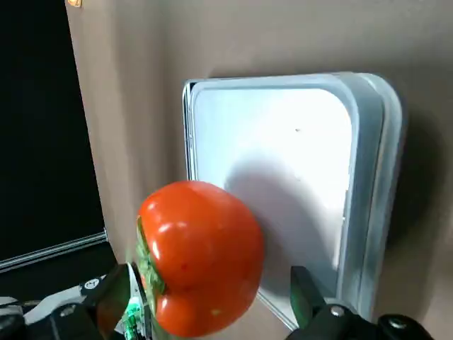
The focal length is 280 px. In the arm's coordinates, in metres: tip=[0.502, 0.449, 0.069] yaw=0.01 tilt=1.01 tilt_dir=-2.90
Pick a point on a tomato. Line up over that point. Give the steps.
Tomato: pixel (200, 256)
Where the gripper would land: (212, 267)
Error right in the picture ≈ 0.010 m (measured in the arm's xy plane; from this camera angle, the point appears left of the landing spot)
Error up in the picture ≈ 0.018 m
Picture right, in the arm's axes = (cos(yaw), sin(yaw)) = (cos(0.01), sin(0.01)) = (1.000, 0.010)
Picture up, in the arm's axes = (-sin(yaw), cos(yaw)) = (-0.010, 1.000)
Move = error right × picture right + error up × picture up = 0.010 × (1.000, 0.010) + 0.018 × (-0.010, 1.000) = (0.010, 0.018) m
Goal = tip + move = (0.502, 0.449) + (0.010, 0.018) = (0.512, 0.467) m
Length of the move = √(0.010² + 0.018²) = 0.021 m
Lined up to begin with (within 0.02 m)? 0.021 ≥ 0.02, so no
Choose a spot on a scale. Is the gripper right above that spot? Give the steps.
Scale: pixel (284, 142)
Where the gripper would land: (212, 267)
Error right in the picture ≈ 0.014 m
Error up in the picture ≈ 0.070 m
Picture right, in the arm's axes = (cos(yaw), sin(yaw)) = (cos(0.01), sin(0.01)) = (1.000, 0.010)
Picture up, in the arm's axes = (-sin(yaw), cos(yaw)) = (-0.010, 1.000)
Move = error right × picture right + error up × picture up = 0.014 × (1.000, 0.010) + 0.070 × (-0.010, 1.000) = (0.013, 0.070) m
Goal = tip + move = (0.502, 0.449) + (0.013, 0.070) = (0.515, 0.519) m
Length of the move = √(0.013² + 0.070²) = 0.071 m
Lined up (within 0.02 m)? 0.071 ≥ 0.02, so no
